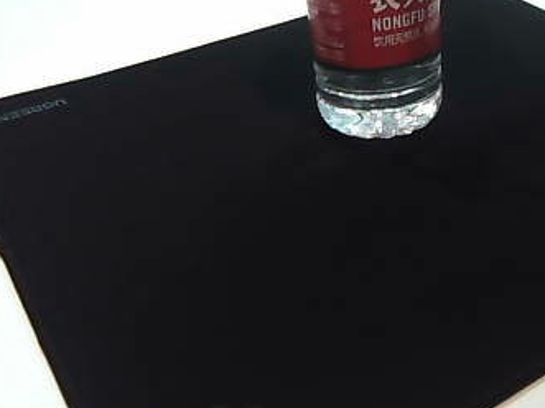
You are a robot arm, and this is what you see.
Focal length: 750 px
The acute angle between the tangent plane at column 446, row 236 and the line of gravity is 90 deg.
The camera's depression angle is 40 deg.
